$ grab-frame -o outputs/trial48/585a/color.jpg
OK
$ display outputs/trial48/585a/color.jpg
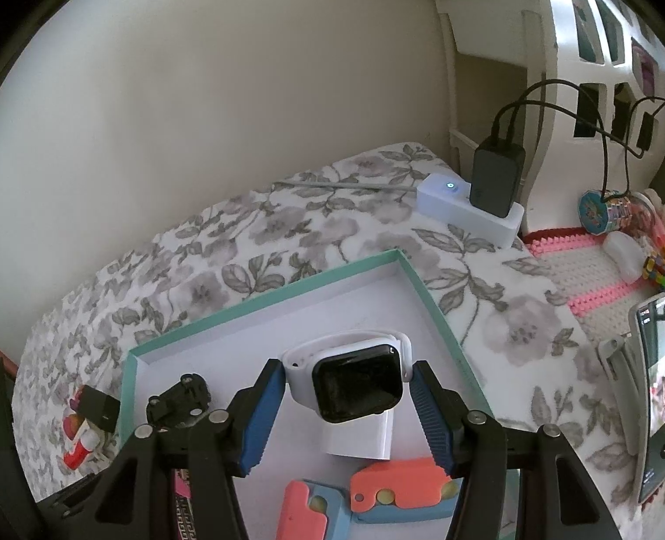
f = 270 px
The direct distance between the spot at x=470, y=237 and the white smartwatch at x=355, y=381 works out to 21cm.
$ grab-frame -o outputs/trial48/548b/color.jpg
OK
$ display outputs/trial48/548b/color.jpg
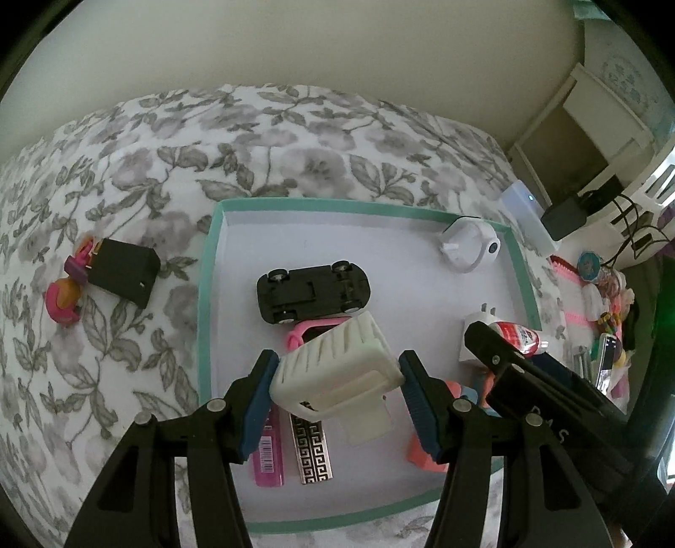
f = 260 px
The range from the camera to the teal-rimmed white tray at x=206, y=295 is 15cm.
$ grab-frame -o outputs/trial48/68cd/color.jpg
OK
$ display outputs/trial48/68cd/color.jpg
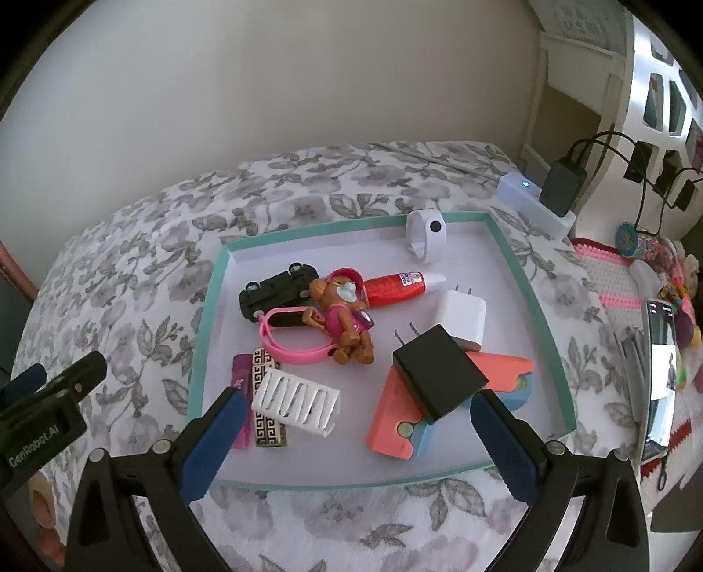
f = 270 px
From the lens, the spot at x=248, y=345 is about 23cm away.
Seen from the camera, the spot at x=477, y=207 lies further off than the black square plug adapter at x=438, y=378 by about 15cm.
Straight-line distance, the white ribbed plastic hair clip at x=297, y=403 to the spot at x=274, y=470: 7cm.
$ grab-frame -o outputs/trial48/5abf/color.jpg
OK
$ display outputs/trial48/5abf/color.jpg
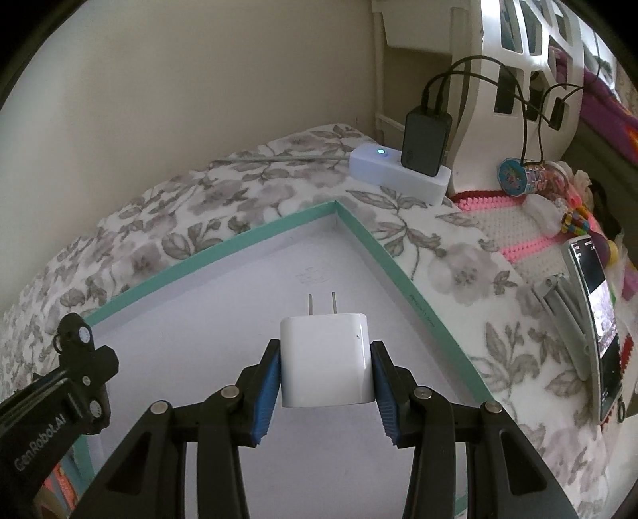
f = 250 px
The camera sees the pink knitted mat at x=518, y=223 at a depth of 23cm.
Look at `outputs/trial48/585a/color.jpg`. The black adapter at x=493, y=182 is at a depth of 20cm.
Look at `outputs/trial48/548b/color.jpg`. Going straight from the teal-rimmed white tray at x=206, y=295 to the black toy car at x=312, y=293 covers 7cm.
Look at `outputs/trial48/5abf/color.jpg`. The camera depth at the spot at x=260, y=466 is 11cm.
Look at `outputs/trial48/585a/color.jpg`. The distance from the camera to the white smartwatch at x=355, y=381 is 10cm.
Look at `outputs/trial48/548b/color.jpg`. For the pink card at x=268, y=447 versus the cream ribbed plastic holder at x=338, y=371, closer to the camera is the cream ribbed plastic holder.
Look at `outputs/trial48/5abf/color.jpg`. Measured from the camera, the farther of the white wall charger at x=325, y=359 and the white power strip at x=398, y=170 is the white power strip.
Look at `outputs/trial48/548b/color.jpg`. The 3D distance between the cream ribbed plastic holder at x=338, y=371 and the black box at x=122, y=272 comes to 16cm.
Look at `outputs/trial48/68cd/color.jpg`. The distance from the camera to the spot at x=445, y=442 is 17cm.
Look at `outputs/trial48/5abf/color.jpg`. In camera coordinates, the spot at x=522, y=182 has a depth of 22cm.
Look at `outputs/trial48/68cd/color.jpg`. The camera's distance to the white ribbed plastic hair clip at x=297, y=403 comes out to 15cm.
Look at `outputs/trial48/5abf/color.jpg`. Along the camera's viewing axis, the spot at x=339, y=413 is 13cm out.
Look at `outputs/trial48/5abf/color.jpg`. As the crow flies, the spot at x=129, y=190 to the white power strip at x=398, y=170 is 45cm.
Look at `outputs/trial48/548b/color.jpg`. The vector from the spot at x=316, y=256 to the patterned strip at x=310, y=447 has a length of 14cm.
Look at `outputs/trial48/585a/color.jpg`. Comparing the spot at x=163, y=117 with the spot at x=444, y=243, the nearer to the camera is the spot at x=444, y=243.
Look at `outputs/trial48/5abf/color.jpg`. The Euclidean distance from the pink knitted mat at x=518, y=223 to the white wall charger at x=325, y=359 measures 30cm.
